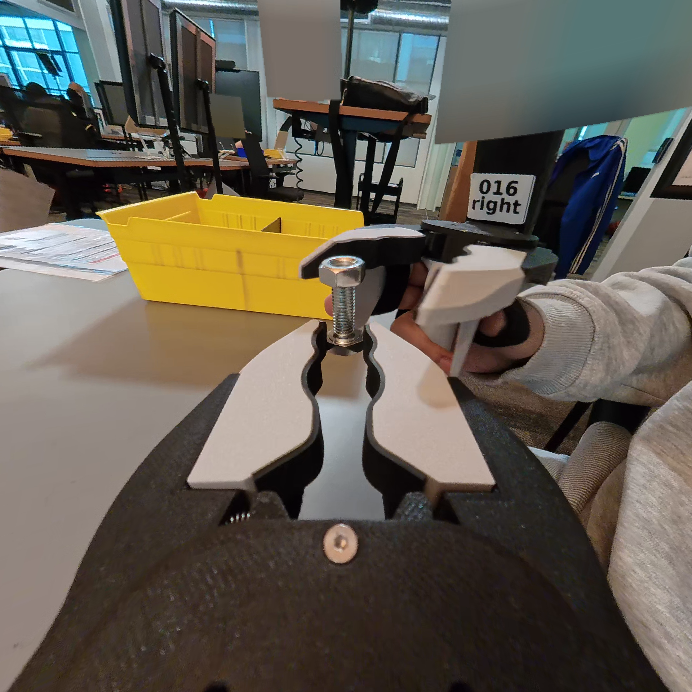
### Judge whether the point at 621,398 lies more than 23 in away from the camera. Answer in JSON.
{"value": false}

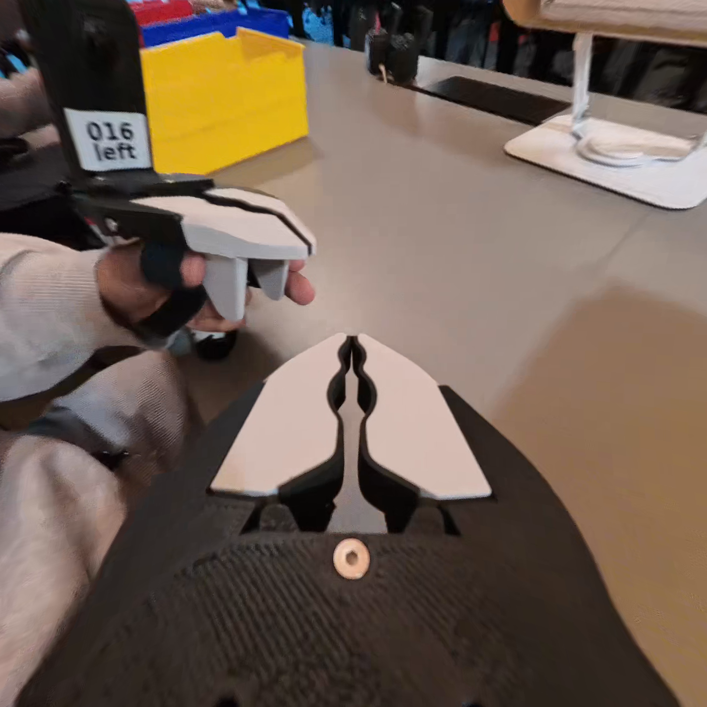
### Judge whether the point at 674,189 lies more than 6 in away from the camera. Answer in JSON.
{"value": true}

